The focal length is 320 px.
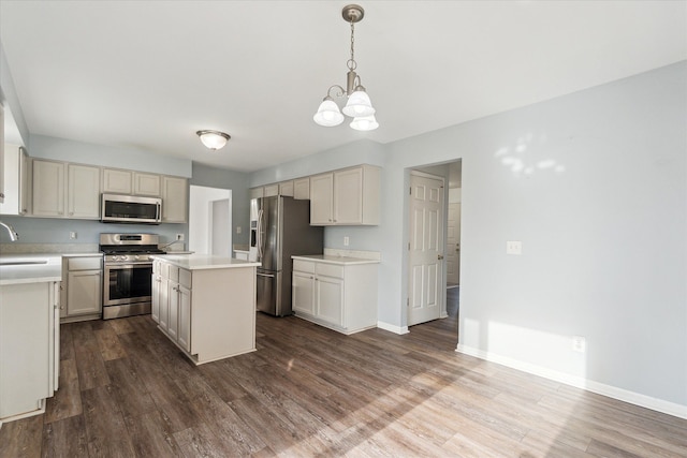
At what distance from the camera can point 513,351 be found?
305 centimetres

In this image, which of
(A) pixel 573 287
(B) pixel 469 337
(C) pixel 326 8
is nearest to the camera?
(C) pixel 326 8

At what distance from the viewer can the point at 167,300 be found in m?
3.57

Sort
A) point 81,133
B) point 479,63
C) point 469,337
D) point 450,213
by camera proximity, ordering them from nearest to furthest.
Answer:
point 479,63 → point 469,337 → point 81,133 → point 450,213

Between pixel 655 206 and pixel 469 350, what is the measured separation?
78.8 inches

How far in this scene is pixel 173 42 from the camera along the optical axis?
2.11 m

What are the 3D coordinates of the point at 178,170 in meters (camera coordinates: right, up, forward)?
(-2.70, 0.97, 5.28)

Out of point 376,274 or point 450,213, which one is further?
point 450,213

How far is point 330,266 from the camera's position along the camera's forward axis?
416 centimetres

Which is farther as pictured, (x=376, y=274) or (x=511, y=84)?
(x=376, y=274)

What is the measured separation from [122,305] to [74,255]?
0.89m

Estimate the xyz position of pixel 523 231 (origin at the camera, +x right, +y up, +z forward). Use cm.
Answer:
(169, -2, 303)

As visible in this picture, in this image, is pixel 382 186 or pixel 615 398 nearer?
pixel 615 398

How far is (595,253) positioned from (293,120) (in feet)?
10.1

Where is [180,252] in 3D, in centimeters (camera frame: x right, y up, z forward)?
(-261, -38, 517)

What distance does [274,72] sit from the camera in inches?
97.3

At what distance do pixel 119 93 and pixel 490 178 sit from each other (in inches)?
142

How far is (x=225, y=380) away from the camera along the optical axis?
106 inches

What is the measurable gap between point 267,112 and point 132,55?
1244 mm

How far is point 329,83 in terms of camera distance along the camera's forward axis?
8.56 feet

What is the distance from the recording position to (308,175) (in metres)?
5.04

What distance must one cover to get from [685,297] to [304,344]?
10.5 ft

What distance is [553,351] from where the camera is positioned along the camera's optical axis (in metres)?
2.80
